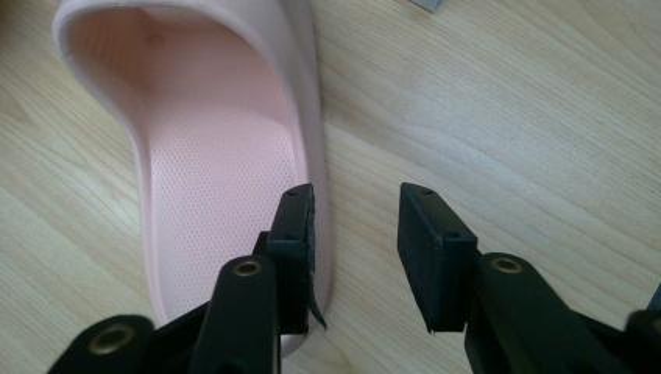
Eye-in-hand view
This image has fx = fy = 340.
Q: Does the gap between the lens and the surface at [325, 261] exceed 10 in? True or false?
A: false
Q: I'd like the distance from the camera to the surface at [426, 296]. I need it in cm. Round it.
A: About 8 cm.
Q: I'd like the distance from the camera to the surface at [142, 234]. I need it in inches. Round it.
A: The depth is 6 in.
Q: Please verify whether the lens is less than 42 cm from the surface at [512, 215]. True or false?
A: true
